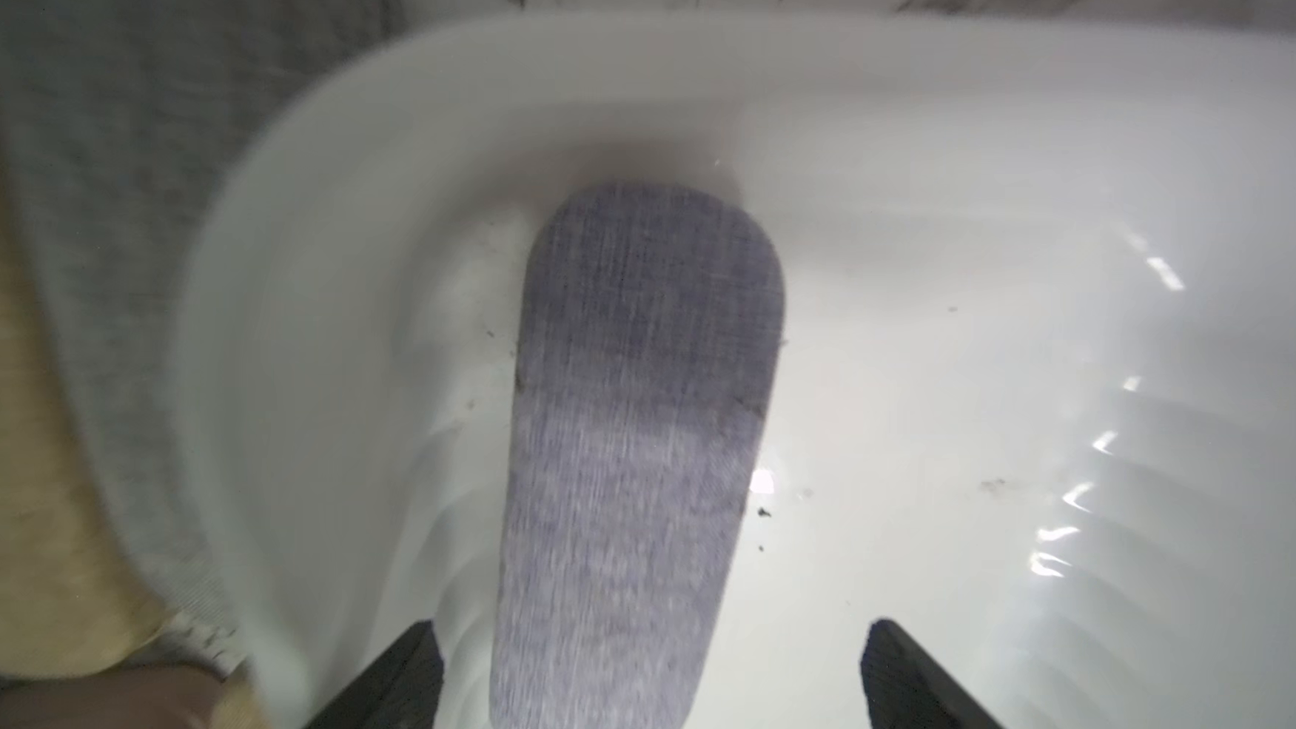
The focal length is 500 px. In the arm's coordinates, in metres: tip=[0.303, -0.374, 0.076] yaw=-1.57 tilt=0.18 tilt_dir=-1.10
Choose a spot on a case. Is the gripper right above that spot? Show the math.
Case: pixel (639, 466)
Where the gripper would land: (623, 555)
Error right in the picture ≈ 0.004 m
Error up in the picture ≈ 0.023 m
Picture right, in the arm's axes = (cos(yaw), sin(yaw)) = (cos(-1.57), sin(-1.57)) = (0.001, -1.000)
Picture up, in the arm's axes = (-sin(yaw), cos(yaw)) = (1.000, 0.001)
Move = error right * picture right + error up * picture up = 0.004 * (0.001, -1.000) + 0.023 * (1.000, 0.001) = (0.023, -0.004) m
New position = tip + move = (0.303, -0.374) + (0.023, -0.004) = (0.326, -0.378) m
Distance to move = sqrt(0.023^2 + (-0.004)^2) = 0.023 m
Lined up (within 0.02 m)? 0.023 >= 0.02, so no
